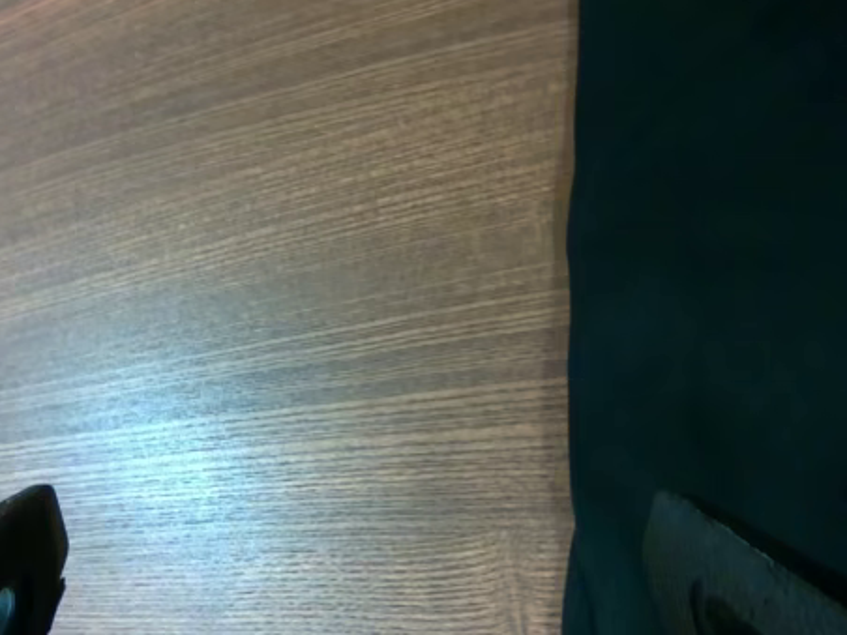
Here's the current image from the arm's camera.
planar end effector move to the dark garment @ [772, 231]:
11 centimetres right; 2 centimetres up
the dark garment depth along approach from the gripper tips:
9 centimetres
